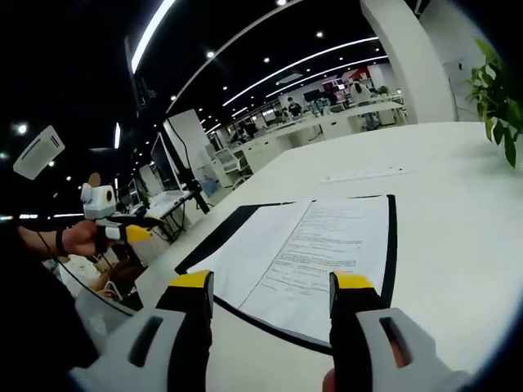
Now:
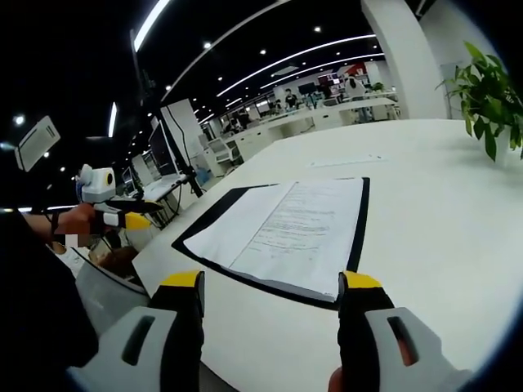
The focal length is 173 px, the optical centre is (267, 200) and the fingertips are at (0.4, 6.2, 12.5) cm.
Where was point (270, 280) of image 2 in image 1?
[289, 330]
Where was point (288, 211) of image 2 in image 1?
[306, 240]
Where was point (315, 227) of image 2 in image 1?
[339, 261]
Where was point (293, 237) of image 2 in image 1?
[314, 273]
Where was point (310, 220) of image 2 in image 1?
[332, 252]
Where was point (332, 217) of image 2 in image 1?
[358, 248]
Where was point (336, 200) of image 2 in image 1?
[360, 225]
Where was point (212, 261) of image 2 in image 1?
[219, 297]
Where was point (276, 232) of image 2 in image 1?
[293, 266]
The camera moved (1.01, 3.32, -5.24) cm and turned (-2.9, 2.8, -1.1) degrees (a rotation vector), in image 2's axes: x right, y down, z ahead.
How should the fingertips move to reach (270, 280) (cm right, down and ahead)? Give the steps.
In image 1: (289, 330)
Lens distortion: too large to triangulate
Estimated depth ~ 22.4 cm
Right of the camera ~ 0.4 cm
Down from the camera ~ 11.2 cm
From the fingertips = (right, down, depth) - fingertips = (0.4, 11.2, 22.4) - (0.4, 6.2, 12.5) = (0.0, 5.0, 9.9) cm
Between the fingers? no
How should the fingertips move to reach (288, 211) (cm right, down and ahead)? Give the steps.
In image 1: (306, 240)
Lens distortion: small
With the camera's turn undone = (306, 240) rotated by (2.9, -2.8, 1.1) degrees = (296, 231)
Parallax in y = 231 - 211 = 20 px
Pixels from centre = 231 - 200 = 31 px
Depth = (focal length * move down - pixels from centre * move ahead) / parallax = (173 * 3.32 - 31 * (-5.24)) / 20 = (574.36 - (-162.44)) / 20 = 736.8 / 20 = 36.8 cm
Right of the camera ~ 4.5 cm
Down from the camera ~ 2.5 cm
From the fingertips = (right, down, depth) - fingertips = (4.5, 2.5, 36.8) - (0.4, 6.2, 12.5) = (4.1, -3.7, 24.3) cm
Between the fingers? no
